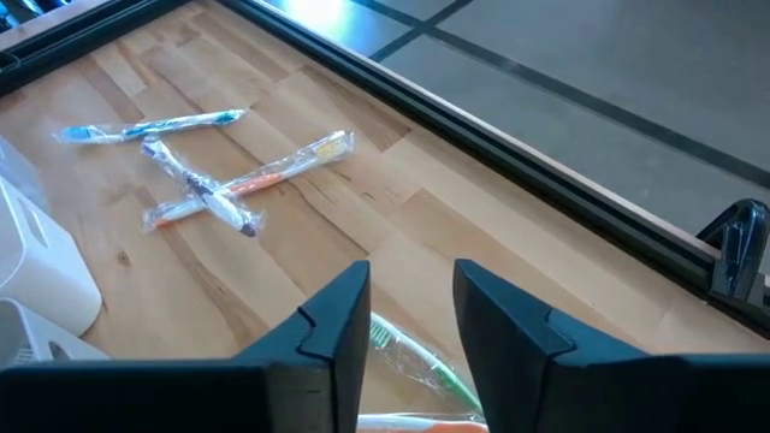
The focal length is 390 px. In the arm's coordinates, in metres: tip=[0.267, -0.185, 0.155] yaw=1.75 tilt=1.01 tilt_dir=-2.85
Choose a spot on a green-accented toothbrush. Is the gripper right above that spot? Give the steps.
Green-accented toothbrush: pixel (424, 362)
Going straight down, the gripper lands at: (444, 399)
Offset right in the picture: about -0.011 m
Offset up in the picture: about 0.021 m
Picture right, in the arm's axes = (cos(yaw), sin(yaw)) = (cos(1.75), sin(1.75)) = (-0.178, 0.984)
Picture up, in the arm's axes = (-sin(yaw), cos(yaw)) = (-0.984, -0.178)
Move = offset right * picture right + offset up * picture up = -0.011 * (-0.178, 0.984) + 0.021 * (-0.984, -0.178) = (-0.019, -0.015) m
New position = tip + move = (0.267, -0.185) + (-0.019, -0.015) = (0.248, -0.200) m
Length of the move = sqrt((-0.019)^2 + (-0.015)^2) = 0.024 m
Lined up (within 0.02 m)? 0.024 >= 0.02, so no
